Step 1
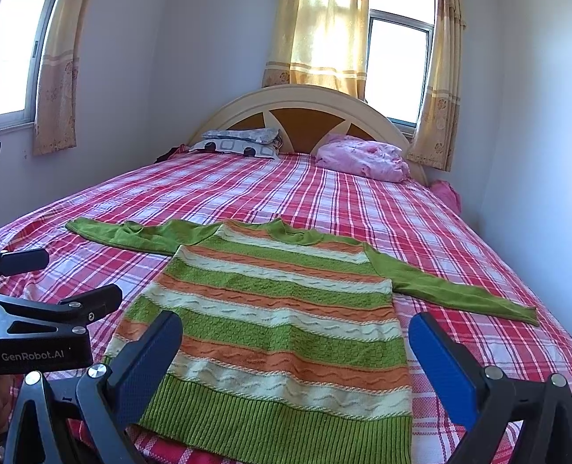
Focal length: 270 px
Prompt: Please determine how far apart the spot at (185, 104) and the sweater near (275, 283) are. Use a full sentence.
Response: A string stretched from the spot at (185, 104) to the sweater near (275, 283) would measure 212 centimeters.

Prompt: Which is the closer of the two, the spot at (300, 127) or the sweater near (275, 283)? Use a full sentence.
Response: Comparing the spot at (300, 127) and the sweater near (275, 283), the smaller distance from the camera belongs to the sweater near (275, 283).

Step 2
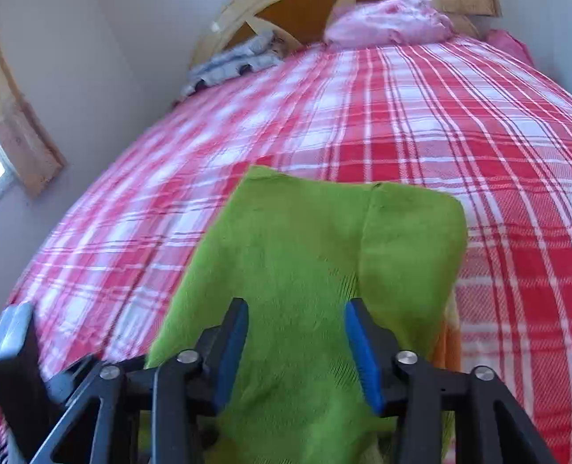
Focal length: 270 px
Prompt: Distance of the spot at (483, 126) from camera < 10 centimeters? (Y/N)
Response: N.

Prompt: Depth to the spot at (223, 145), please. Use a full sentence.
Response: From the lens, the spot at (223, 145) is about 51 centimeters away.

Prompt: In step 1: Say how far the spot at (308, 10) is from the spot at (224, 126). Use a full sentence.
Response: The straight-line distance between the spot at (308, 10) and the spot at (224, 126) is 121 centimeters.

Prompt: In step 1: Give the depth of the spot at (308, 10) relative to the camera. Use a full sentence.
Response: Looking through the camera, the spot at (308, 10) is about 162 centimeters away.

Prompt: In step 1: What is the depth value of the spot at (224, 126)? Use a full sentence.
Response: The estimated depth of the spot at (224, 126) from the camera is 203 centimeters.

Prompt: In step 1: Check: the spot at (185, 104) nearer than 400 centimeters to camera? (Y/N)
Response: Y.

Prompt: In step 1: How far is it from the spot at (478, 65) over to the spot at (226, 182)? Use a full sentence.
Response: Going straight from the spot at (478, 65) to the spot at (226, 182) covers 230 centimeters.

